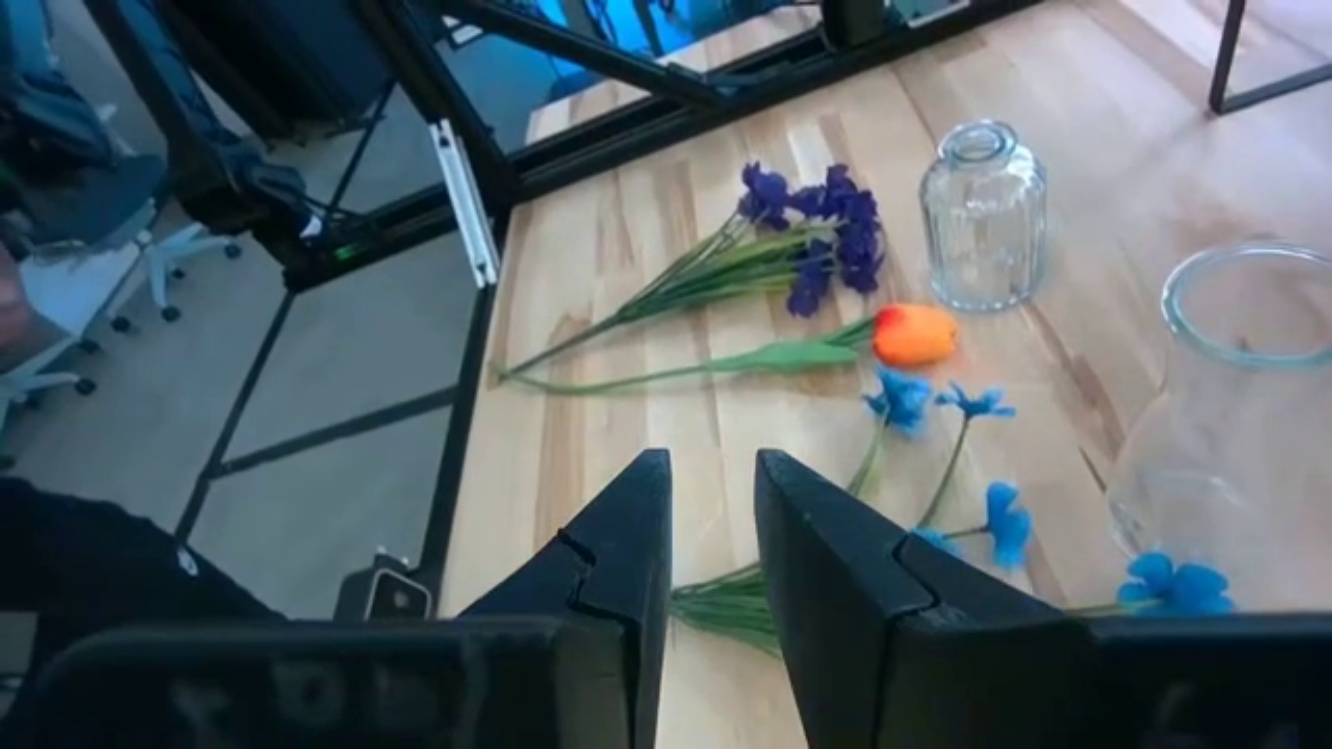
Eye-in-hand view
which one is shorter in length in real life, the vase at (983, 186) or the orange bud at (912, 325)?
the orange bud
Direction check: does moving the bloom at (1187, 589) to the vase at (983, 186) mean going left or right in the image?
left
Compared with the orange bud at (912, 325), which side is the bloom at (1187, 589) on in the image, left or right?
right
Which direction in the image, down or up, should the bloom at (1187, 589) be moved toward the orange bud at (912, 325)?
up
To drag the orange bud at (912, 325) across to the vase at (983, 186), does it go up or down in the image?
up
